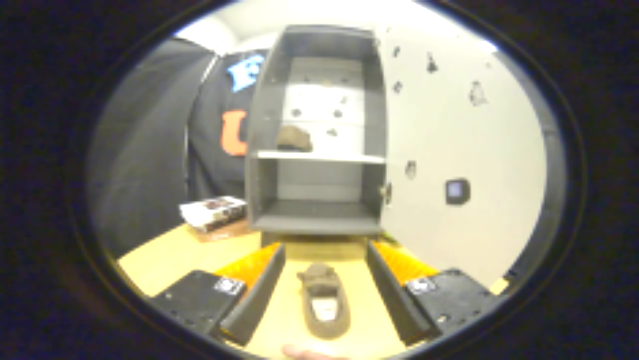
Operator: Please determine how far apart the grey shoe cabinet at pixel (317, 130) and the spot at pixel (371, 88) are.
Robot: distance from the grey shoe cabinet at pixel (317, 130) to the spot at pixel (371, 88) is roughly 29.9 cm
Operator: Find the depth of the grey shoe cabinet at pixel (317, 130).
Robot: The depth of the grey shoe cabinet at pixel (317, 130) is 61.2 cm.
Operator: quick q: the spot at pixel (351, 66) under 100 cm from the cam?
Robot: Yep.
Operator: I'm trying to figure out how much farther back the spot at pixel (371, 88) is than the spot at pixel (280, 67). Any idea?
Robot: Behind the spot at pixel (280, 67), at a greater camera distance, sits the spot at pixel (371, 88), by 10.3 cm.
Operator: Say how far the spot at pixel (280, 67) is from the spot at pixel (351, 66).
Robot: As the crow flies, the spot at pixel (280, 67) to the spot at pixel (351, 66) is 39.7 cm.
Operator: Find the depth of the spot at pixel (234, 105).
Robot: The camera is separated from the spot at pixel (234, 105) by 73.8 cm.
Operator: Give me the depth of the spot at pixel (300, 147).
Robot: The distance from the camera to the spot at pixel (300, 147) is 42.8 cm.
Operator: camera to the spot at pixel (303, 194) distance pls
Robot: The depth of the spot at pixel (303, 194) is 62.8 cm.
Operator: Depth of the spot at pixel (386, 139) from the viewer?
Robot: The distance between the lens and the spot at pixel (386, 139) is 42.2 cm.
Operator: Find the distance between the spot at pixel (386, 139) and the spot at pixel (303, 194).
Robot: The spot at pixel (386, 139) and the spot at pixel (303, 194) are 37.9 cm apart.
